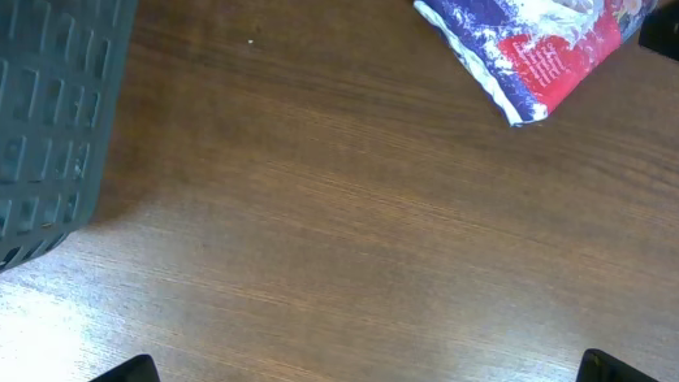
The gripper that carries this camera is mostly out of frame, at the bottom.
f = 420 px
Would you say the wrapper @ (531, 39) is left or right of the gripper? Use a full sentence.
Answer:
With the gripper as reference, the wrapper @ (531, 39) sits to the right.
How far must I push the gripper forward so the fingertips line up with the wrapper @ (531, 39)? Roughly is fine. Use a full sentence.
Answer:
For the fingertips to be even with the wrapper @ (531, 39), the arm must advance 24 cm.
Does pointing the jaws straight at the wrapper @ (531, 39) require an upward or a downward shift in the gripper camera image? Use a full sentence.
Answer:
In image space, the end effector points at the wrapper @ (531, 39) after moving up.
